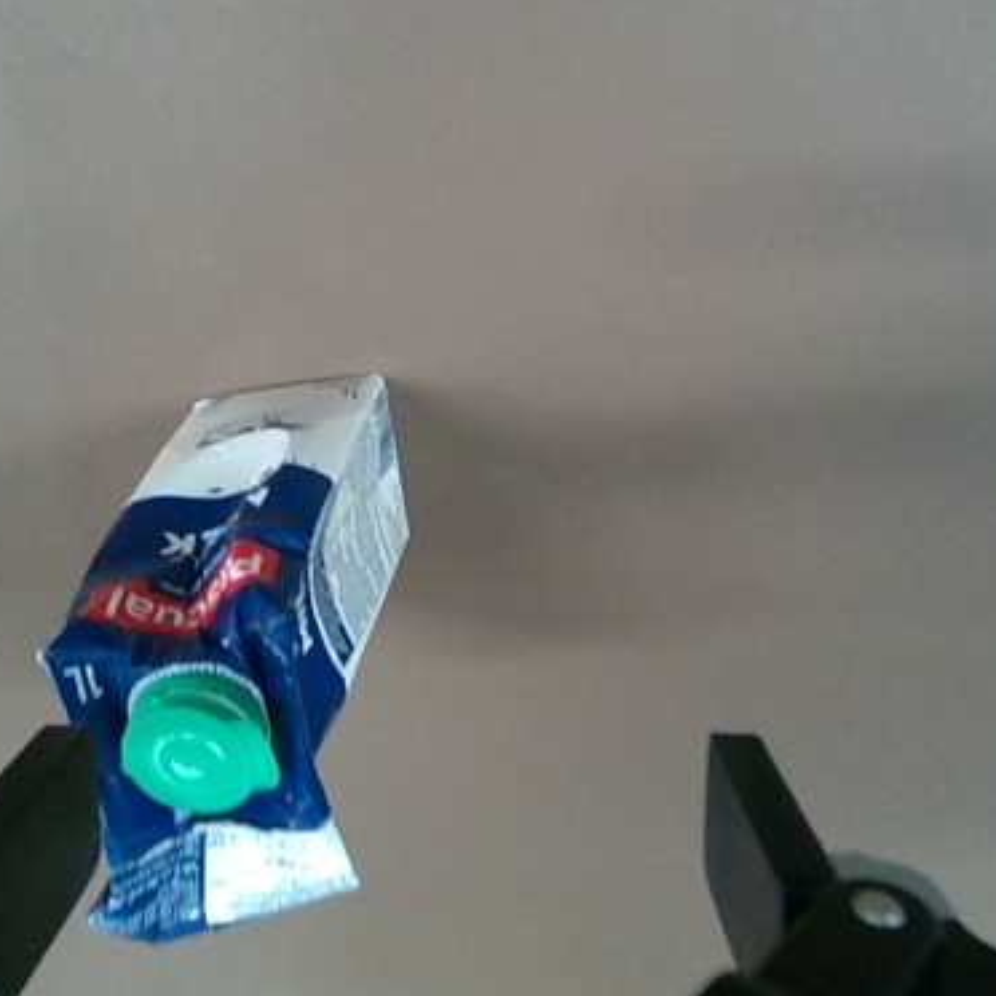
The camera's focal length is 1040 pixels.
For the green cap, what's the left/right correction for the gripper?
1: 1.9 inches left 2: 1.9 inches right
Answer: 1: 1.9 inches left
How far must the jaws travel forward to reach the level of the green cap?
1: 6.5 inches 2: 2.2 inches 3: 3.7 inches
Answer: 2: 2.2 inches
